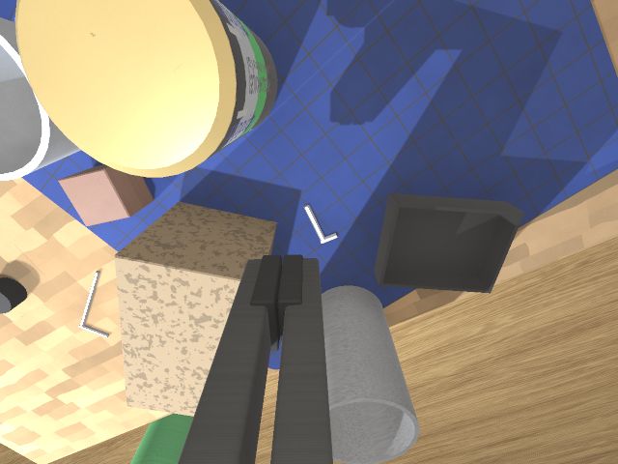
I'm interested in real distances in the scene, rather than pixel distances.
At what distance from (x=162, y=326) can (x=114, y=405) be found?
27.3 centimetres

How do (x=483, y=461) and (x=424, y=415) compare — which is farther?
(x=483, y=461)

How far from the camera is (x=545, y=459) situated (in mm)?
1689

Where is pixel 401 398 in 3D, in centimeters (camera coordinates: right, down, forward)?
(5.6, 10.2, 17.9)

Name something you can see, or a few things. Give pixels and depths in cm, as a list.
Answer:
- box (181, 300): 17.2 cm
- tray (444, 243): 24.4 cm
- hex key (318, 227): 23.9 cm
- cube (105, 194): 19.7 cm
- can (146, 78): 8.8 cm
- cap (11, 294): 26.6 cm

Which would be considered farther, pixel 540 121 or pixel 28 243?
pixel 28 243

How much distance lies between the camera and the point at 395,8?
6.99 inches

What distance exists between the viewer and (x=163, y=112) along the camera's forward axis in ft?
0.302

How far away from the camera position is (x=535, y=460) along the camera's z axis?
169.5 centimetres

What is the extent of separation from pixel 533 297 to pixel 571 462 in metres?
1.340

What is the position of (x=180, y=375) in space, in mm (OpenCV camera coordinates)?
(-88, 98, 201)

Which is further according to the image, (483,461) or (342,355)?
(483,461)

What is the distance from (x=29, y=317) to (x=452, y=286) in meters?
0.405

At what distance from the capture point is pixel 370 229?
9.59 inches

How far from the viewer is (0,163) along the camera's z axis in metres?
0.137

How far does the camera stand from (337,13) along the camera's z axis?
0.588ft

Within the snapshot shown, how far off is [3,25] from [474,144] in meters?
0.258

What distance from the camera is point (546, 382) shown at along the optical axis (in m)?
1.401
